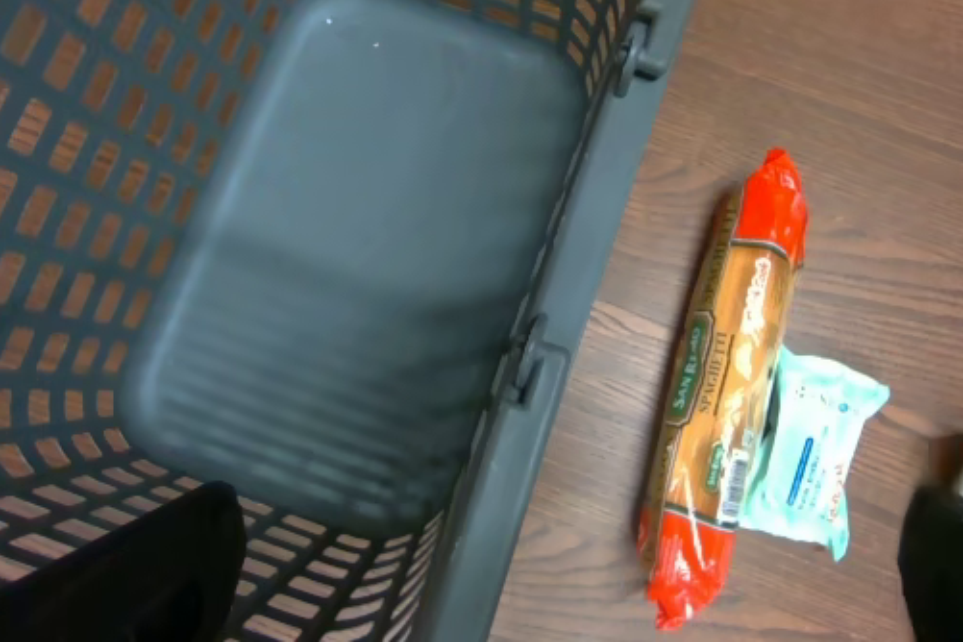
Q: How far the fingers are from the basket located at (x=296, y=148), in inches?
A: It's 16.4 inches.
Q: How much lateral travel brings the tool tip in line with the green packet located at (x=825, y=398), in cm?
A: 17.9 centimetres right, approximately.
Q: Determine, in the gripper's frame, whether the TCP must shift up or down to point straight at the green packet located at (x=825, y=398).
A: Move the gripper down.
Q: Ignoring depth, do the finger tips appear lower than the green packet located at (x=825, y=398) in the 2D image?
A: Yes.
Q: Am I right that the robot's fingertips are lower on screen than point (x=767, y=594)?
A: No.
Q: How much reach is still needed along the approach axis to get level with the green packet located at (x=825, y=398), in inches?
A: 11.0 inches along the approach axis.
